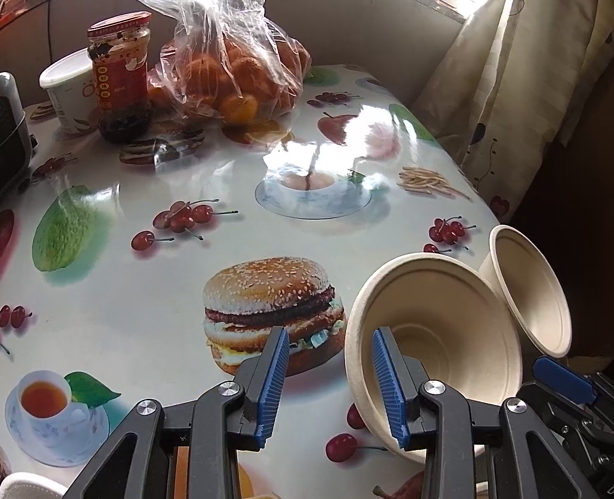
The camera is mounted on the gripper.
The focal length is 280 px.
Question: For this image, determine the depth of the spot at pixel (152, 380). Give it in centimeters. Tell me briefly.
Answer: The distance between the lens and the spot at pixel (152, 380) is 13.8 centimetres.

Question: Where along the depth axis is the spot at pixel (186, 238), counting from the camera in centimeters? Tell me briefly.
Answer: Seen from the camera, the spot at pixel (186, 238) lies at a depth of 19.7 centimetres.

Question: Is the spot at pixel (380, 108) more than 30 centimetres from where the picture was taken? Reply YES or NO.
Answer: YES

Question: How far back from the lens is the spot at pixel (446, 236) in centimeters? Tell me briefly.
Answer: The distance from the camera to the spot at pixel (446, 236) is 25.7 centimetres.

